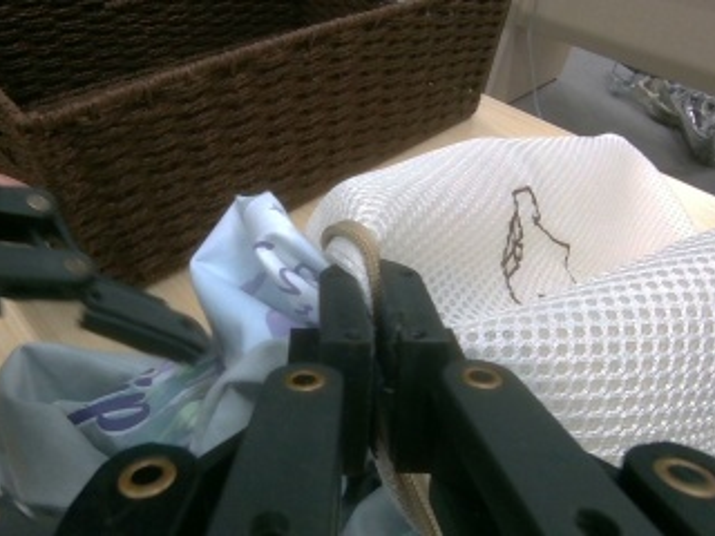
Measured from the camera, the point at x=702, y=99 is 1.63 m away.
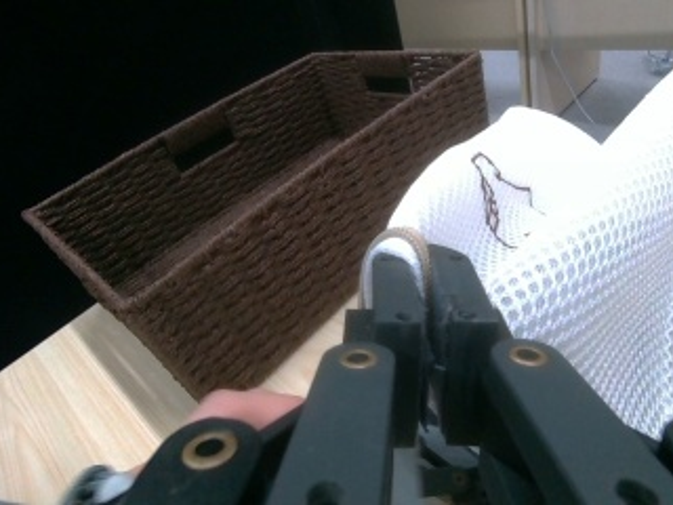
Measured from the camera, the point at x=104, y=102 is 0.74 m away.
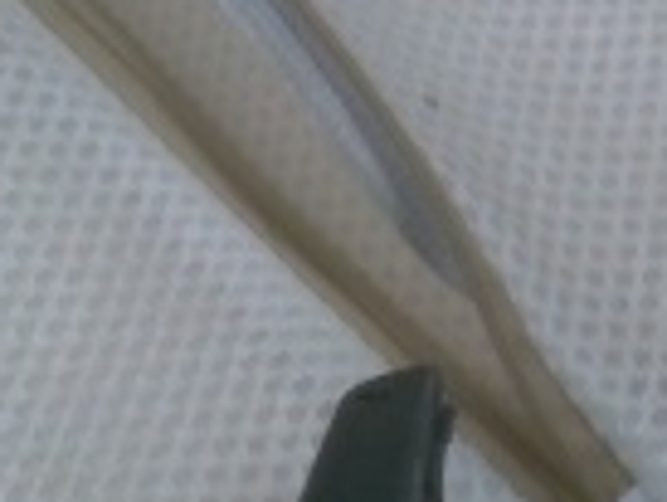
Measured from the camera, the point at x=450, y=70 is 0.17 m away.
